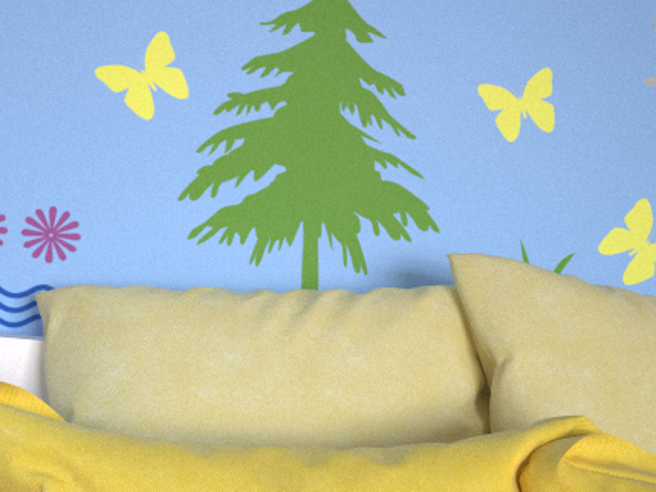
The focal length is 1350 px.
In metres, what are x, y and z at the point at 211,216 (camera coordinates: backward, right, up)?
(-1.79, -0.15, 0.04)

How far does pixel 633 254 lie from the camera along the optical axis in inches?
74.1

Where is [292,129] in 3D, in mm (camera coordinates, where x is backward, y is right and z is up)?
(-1805, -48, 155)

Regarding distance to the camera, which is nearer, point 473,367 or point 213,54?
point 473,367

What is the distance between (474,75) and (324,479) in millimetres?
786

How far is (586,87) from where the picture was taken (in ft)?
6.11

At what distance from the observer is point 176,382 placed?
58.7 inches

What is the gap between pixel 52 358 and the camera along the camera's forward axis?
5.28 feet

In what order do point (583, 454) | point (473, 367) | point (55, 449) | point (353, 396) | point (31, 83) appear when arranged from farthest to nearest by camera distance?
point (31, 83), point (473, 367), point (353, 396), point (583, 454), point (55, 449)

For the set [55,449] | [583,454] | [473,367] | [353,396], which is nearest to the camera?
[55,449]

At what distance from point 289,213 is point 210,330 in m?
0.31

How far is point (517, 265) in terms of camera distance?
162 centimetres

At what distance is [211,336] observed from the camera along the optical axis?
1.53m

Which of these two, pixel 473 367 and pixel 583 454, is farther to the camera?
pixel 473 367

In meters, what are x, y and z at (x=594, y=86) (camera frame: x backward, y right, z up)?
(-1.87, 0.35, 0.21)

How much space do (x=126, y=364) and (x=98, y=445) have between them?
0.30m

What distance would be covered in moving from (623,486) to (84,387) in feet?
1.99

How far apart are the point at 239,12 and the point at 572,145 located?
48 centimetres

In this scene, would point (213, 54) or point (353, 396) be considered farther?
point (213, 54)

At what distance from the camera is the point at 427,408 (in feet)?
4.96

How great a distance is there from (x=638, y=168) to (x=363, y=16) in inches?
16.6

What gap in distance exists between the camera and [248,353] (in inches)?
59.5

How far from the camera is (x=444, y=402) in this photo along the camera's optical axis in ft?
5.02
